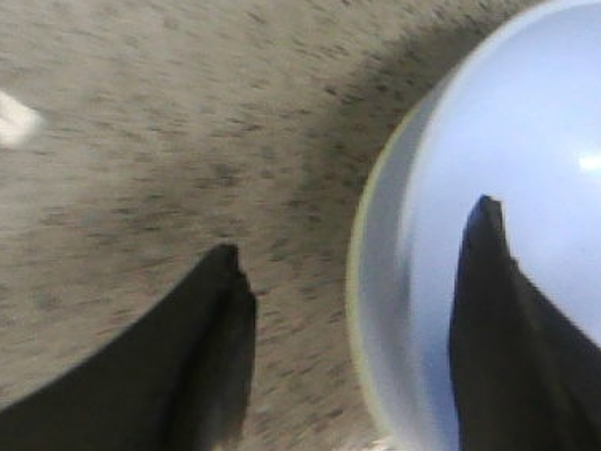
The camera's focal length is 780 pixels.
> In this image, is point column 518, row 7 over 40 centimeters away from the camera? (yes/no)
no
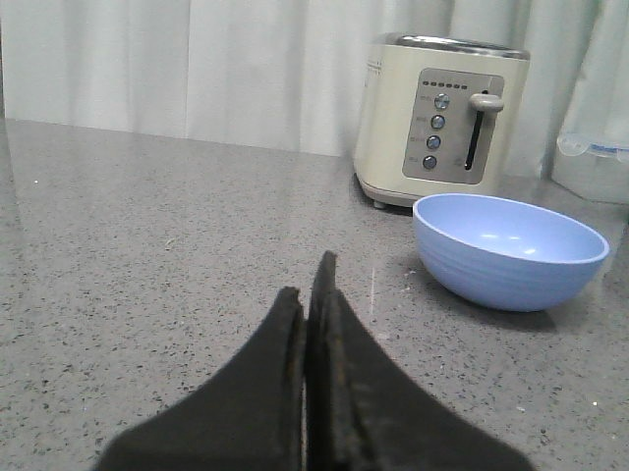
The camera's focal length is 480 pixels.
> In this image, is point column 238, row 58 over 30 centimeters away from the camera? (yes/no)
yes
